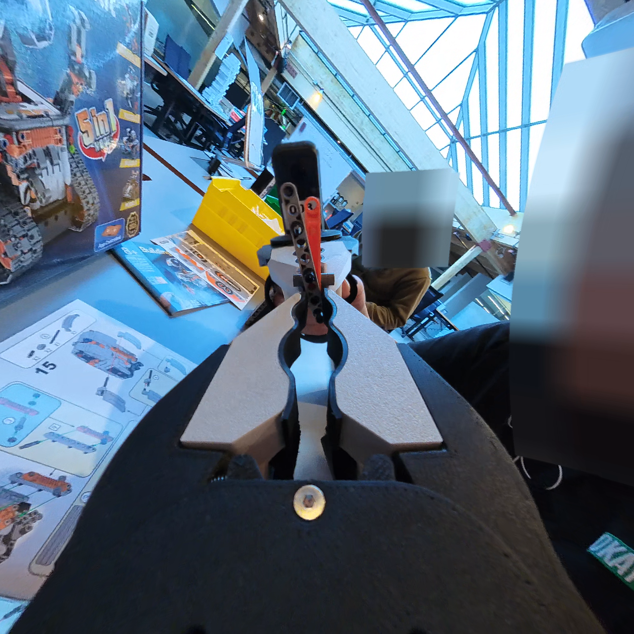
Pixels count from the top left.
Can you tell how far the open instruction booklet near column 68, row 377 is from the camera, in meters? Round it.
about 0.19 meters

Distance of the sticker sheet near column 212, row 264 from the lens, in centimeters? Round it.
about 47 centimeters

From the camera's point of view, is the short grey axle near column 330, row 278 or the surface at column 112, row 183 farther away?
the surface at column 112, row 183

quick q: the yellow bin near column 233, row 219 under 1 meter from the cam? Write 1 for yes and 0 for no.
1

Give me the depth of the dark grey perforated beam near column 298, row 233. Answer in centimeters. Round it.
about 13 centimeters

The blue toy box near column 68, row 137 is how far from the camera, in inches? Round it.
about 8 inches

